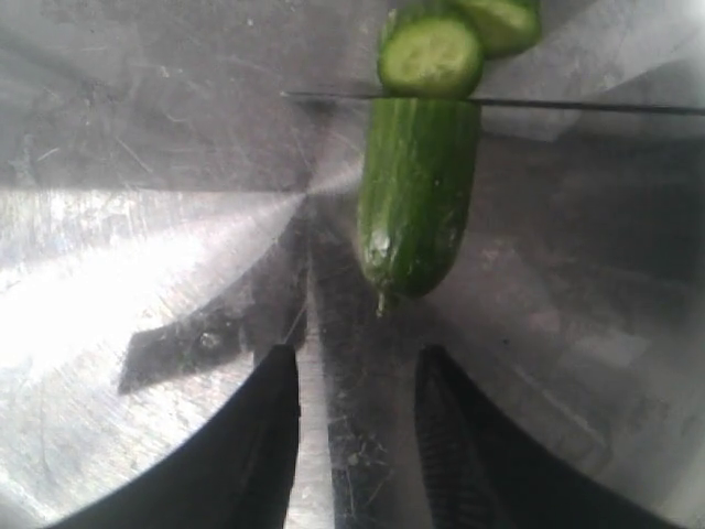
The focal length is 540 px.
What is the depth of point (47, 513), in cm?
13.5
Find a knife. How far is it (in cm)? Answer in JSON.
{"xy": [300, 96], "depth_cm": 13.4}
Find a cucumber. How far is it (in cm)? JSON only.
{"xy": [422, 140], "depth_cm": 10.6}
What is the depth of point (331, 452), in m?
0.139
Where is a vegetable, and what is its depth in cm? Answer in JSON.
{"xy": [508, 24], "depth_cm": 12.1}
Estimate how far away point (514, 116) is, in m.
0.137
